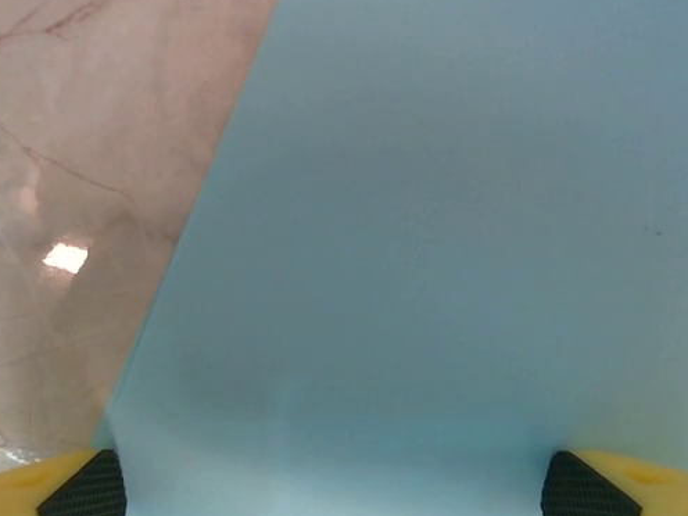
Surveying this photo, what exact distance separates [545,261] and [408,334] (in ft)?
0.075

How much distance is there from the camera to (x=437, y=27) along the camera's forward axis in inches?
2.77

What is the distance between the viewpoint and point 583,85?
73 mm

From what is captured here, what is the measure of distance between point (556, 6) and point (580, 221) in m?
0.029

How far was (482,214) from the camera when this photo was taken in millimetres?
78

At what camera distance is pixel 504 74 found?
72 millimetres

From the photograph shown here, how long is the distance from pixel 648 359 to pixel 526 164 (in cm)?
3.8

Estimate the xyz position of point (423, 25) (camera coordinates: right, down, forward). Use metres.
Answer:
(0.010, -0.030, 0.070)

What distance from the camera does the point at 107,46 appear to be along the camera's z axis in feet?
0.232

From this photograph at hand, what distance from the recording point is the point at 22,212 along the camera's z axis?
78 mm

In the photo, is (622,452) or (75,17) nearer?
(75,17)

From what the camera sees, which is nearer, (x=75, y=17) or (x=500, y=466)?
(x=75, y=17)

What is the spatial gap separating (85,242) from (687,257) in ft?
0.288

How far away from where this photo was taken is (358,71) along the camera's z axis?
7.2 centimetres

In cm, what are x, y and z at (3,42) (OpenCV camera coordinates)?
(-4.5, -2.8, 7.0)

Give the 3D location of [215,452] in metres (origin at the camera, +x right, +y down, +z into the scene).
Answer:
(-0.022, 0.033, 0.091)

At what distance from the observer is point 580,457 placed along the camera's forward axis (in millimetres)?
83

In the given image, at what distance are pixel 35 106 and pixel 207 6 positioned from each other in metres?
0.027

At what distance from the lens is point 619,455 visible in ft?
0.273

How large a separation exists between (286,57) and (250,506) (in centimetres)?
7.4

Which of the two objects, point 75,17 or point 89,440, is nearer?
point 75,17
